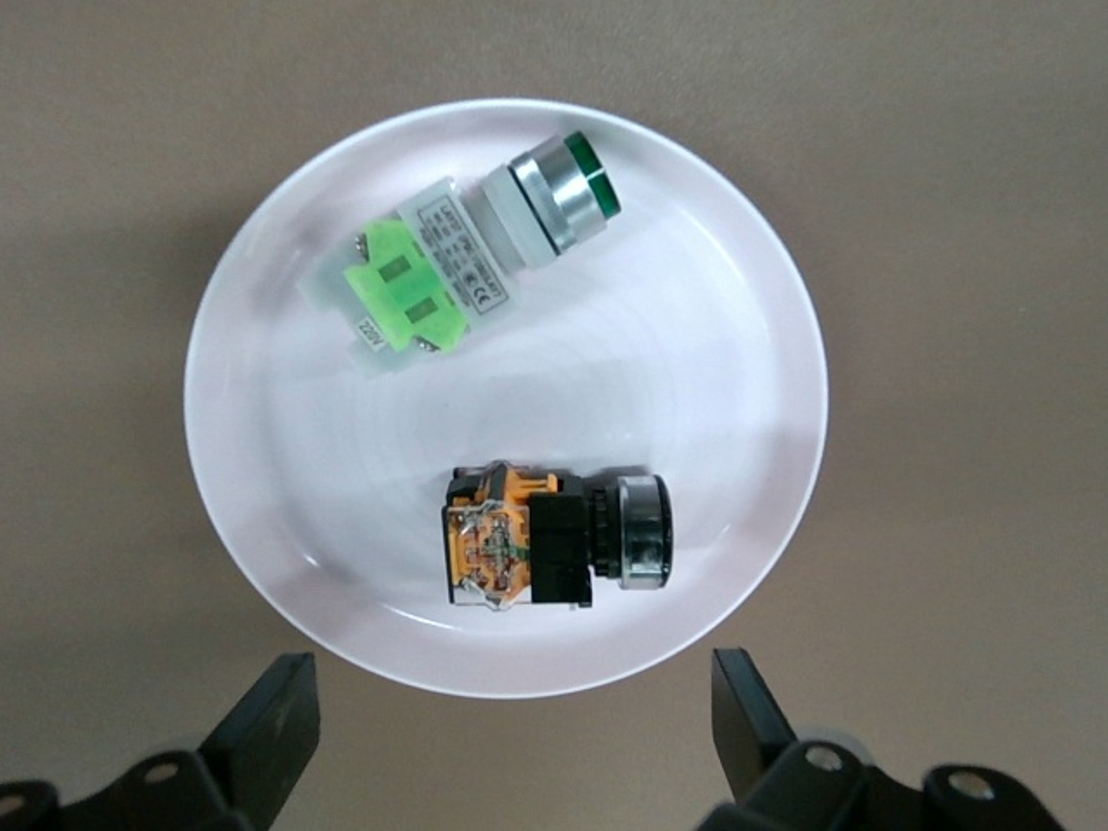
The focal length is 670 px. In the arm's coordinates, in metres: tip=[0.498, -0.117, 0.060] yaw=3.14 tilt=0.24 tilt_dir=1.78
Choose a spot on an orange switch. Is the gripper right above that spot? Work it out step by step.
Orange switch: at (539, 535)
Going straight down, the gripper lands at: (513, 579)
Offset right in the picture ≈ 0.008 m
Offset up in the picture ≈ 0.014 m
Picture right, in the arm's axes = (cos(yaw), sin(yaw)) = (cos(3.14), sin(3.14)) = (-1.000, 0.002)
Picture up, in the arm's axes = (-sin(yaw), cos(yaw)) = (-0.002, -1.000)
Move = offset right · picture right + offset up · picture up = 0.008 · (-1.000, 0.002) + 0.014 · (-0.002, -1.000) = (-0.008, -0.014) m
Goal = tip + move = (0.498, -0.117) + (-0.008, -0.014) = (0.490, -0.131) m
Distance to move = √((-0.008)² + (-0.014)²) = 0.016 m
Lined up (within 0.02 m)? 0.016 < 0.02, so yes
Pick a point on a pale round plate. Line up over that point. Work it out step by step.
Pale round plate: at (762, 312)
Going straight down, the gripper lands at: (513, 579)
Offset right in the picture ≈ 0.076 m
Offset up in the picture ≈ 0.073 m
Picture right, in the arm's axes = (cos(yaw), sin(yaw)) = (cos(3.14), sin(3.14)) = (-1.000, 0.002)
Picture up, in the arm's axes = (-sin(yaw), cos(yaw)) = (-0.002, -1.000)
Move = offset right · picture right + offset up · picture up = 0.076 · (-1.000, 0.002) + 0.073 · (-0.002, -1.000) = (-0.076, -0.073) m
Goal = tip + move = (0.498, -0.117) + (-0.076, -0.073) = (0.422, -0.190) m
Distance to move = √((-0.076)² + (-0.073)²) = 0.105 m
Lined up before the move (within 0.02 m)? 0.105 ≥ 0.02, so no
